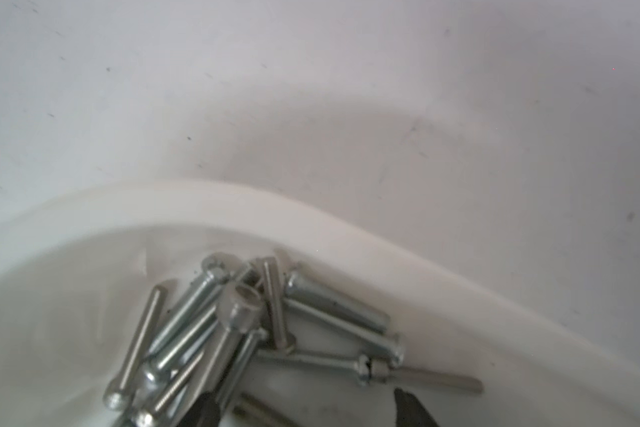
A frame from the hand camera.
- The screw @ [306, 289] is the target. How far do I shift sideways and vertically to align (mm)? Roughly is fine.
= 2 right / 24 up
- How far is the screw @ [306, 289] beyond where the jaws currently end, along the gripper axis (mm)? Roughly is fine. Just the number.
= 21
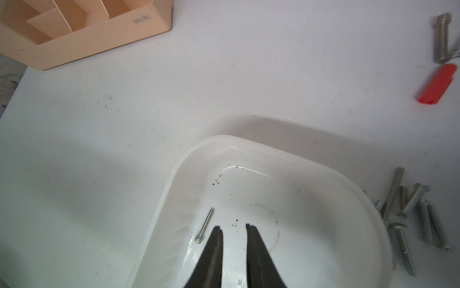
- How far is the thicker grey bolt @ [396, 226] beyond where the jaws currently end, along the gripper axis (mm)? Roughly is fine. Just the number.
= 38
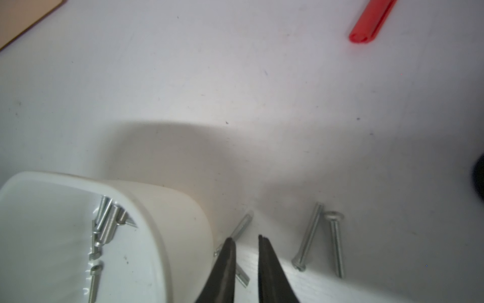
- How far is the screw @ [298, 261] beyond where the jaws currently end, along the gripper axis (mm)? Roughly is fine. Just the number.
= 8
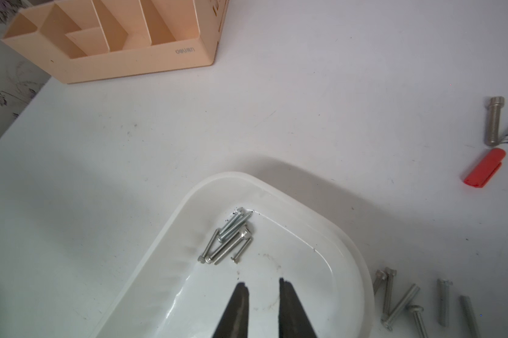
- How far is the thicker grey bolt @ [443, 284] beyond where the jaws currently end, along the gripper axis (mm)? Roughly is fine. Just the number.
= 53
